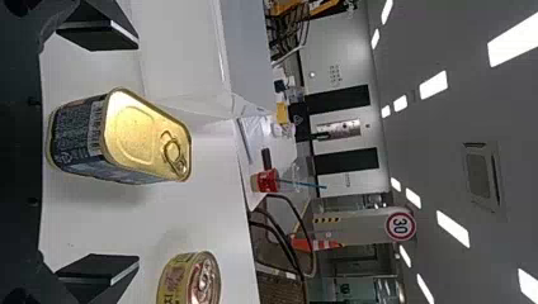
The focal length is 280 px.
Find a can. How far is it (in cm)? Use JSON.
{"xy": [118, 142], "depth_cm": 17.7}
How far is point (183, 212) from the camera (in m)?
0.323
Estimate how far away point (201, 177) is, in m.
0.375
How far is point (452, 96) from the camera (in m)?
3.827
